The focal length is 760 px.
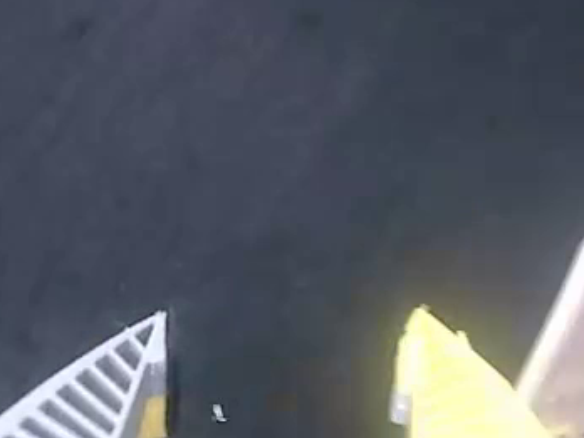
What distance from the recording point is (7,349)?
28.2cm

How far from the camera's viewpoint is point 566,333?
0.938 feet

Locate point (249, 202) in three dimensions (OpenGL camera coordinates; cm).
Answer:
(-1.7, 0.7, -30.1)

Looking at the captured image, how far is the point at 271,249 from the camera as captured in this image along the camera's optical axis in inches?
11.69

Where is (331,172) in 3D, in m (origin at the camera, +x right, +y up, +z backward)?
(0.016, 0.019, -0.306)

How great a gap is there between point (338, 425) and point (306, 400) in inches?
0.57

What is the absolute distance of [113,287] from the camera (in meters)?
0.289

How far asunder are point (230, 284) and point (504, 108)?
133 millimetres

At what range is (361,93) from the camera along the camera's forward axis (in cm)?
31.5

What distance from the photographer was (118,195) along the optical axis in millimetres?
298

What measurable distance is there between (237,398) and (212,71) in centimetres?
13.2

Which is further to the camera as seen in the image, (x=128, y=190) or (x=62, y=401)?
(x=128, y=190)

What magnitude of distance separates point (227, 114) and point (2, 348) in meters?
0.125

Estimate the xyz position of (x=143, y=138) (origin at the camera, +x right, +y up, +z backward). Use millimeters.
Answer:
(-60, 33, -305)

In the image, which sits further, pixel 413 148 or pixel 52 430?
pixel 413 148

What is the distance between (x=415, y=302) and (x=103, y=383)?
0.668ft

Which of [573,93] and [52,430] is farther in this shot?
[573,93]

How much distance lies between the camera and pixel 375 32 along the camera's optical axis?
322 mm

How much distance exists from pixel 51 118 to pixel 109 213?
47 mm

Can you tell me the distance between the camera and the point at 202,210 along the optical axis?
29.9 centimetres

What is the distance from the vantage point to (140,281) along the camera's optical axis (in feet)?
0.954

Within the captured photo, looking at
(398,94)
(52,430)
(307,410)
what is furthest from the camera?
(398,94)

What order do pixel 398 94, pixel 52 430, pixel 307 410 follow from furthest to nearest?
1. pixel 398 94
2. pixel 307 410
3. pixel 52 430
